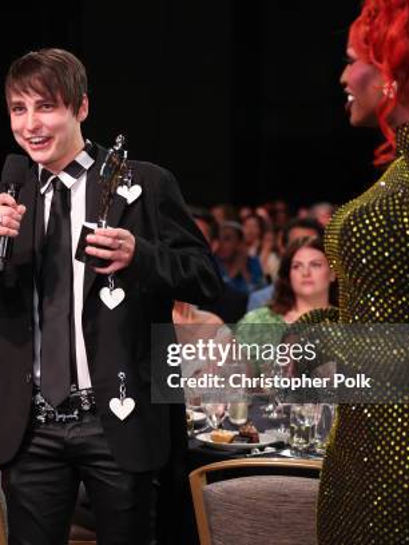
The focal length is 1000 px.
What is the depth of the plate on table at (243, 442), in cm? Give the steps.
Edge pixels: (195, 440), (282, 442)
Actual span ≈ 28.7 cm
Span in pixels = √((282 − 195)² + (442 − 440)²) = 87 px
Depth = focal length × actual span ÷ span in pixels = 1000 × 28.7 ÷ 87 = 329.9 cm
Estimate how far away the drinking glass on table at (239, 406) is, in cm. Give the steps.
Edge pixels: (238, 392), (238, 426)
Actual span ≈ 12.3 cm
Span in pixels = 426 − 392 = 34 px
Depth = focal length × actual span ÷ span in pixels = 1000 × 12.3 ÷ 34 = 361.8 cm
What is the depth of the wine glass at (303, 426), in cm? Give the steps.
Edge pixels: (303, 403), (302, 455)
Actual span ≈ 16.6 cm
Span in pixels = √((303 − 302)² + (455 − 403)²) = 52 px
Depth = focal length × actual span ÷ span in pixels = 1000 × 16.6 ÷ 52 = 319.2 cm
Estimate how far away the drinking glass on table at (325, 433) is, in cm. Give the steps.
Edge pixels: (329, 403), (320, 455)
Actual span ≈ 17.0 cm
Span in pixels = √((329 − 320)² + (455 − 403)²) = 53 px
Depth = focal length × actual span ÷ span in pixels = 1000 × 17.0 ÷ 53 = 320.8 cm
